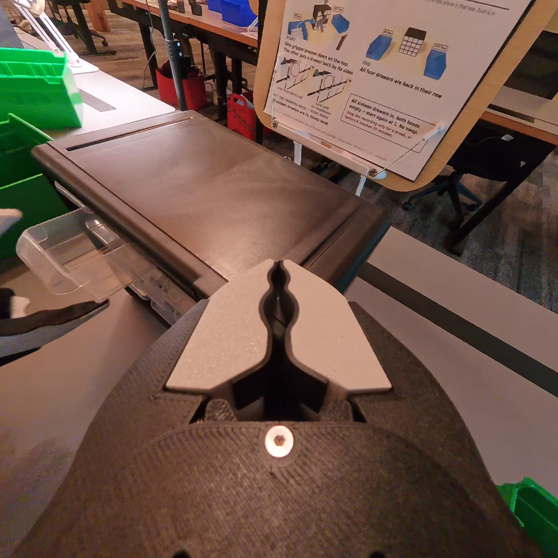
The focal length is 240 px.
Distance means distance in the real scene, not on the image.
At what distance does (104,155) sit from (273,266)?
183 millimetres

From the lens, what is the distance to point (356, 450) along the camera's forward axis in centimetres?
4.8

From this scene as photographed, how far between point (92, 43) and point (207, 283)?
4.885 meters

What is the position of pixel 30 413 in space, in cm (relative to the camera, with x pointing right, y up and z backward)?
(-27.2, -14.7, -25.8)

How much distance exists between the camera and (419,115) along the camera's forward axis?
1.000 feet

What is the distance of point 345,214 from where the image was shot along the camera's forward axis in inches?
7.47

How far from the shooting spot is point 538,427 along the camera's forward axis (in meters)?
0.321

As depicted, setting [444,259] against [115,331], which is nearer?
[115,331]

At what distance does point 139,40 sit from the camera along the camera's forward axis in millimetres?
3687

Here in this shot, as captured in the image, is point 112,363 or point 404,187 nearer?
point 112,363

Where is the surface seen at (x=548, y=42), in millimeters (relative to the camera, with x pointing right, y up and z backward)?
(1581, 1389, -1376)

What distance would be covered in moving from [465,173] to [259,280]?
6.707 ft

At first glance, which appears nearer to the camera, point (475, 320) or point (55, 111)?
point (475, 320)

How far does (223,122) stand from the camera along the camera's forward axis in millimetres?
2348

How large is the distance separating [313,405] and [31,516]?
32.7 cm

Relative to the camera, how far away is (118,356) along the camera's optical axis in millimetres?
303

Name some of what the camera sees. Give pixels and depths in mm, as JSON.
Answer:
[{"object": "instruction board", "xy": [378, 75], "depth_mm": 310}]

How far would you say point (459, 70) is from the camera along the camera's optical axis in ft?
0.882
